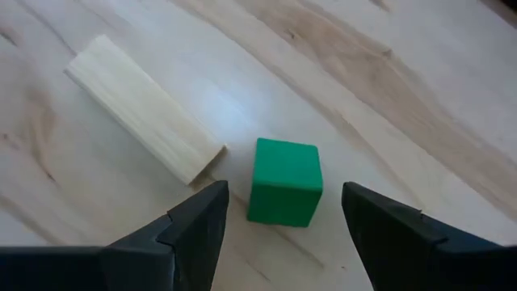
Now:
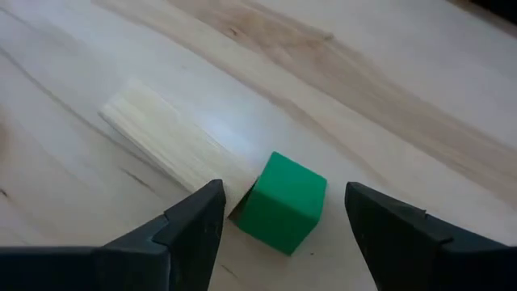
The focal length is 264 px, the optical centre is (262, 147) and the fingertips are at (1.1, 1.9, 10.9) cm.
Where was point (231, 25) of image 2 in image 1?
[289, 27]
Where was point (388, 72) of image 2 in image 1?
[442, 96]
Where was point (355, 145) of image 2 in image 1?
[397, 165]
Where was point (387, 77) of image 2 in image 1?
[440, 101]
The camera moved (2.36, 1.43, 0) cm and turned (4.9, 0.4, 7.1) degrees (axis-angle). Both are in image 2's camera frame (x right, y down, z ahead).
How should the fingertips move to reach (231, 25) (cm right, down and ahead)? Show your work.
Match in image 1: (289, 27)
Lens distortion: small
With the camera's turn undone = (289, 27) rotated by (-4.9, -0.4, -7.1) degrees = (273, 51)
Shift in x = 273 - 231 = 42 px
Pixels from centre = 273 - 262 = 11 px
Depth = (focal length · move right - pixels from centre · move ahead) / shift = (264 · 2.36 - 11 · 0) / 42 = (623.04 - 0) / 42 = 623.04 / 42 = 14.8 cm
Right of the camera = (x - centre x) · depth / focal length = (231 - 262) · 14.8 / 264 = -1.7 cm
Down from the camera = (y - centre y) · depth / focal length = (25 - 147) · 14.8 / 264 = -6.8 cm
From the fingertips = (right, down, depth) - fingertips = (-1.7, -6.8, 14.8) - (1.1, 1.9, 10.9) = (-2.8, -8.7, 3.9) cm
Would the fingertips close on that exact spot? no
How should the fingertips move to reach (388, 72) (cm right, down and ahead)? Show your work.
Match in image 1: (442, 96)
Lens distortion: small
With the camera's turn undone = (442, 96) rotated by (-4.9, -0.4, -7.1) degrees = (430, 98)
Shift in x = 430 - 388 = 42 px
Pixels from centre = 430 - 262 = 168 px
Depth = (focal length · move right - pixels from centre · move ahead) / shift = (264 · 2.36 - 168 · 0) / 42 = (623.04 - 0) / 42 = 623.04 / 42 = 14.8 cm
Right of the camera = (x - centre x) · depth / focal length = (388 - 262) · 14.8 / 264 = 7.1 cm
Down from the camera = (y - centre y) · depth / focal length = (72 - 147) · 14.8 / 264 = -4.2 cm
From the fingertips = (right, down, depth) - fingertips = (7.1, -4.2, 14.8) - (1.1, 1.9, 10.9) = (6.0, -6.1, 3.9) cm
Would the fingertips close on that exact spot? no
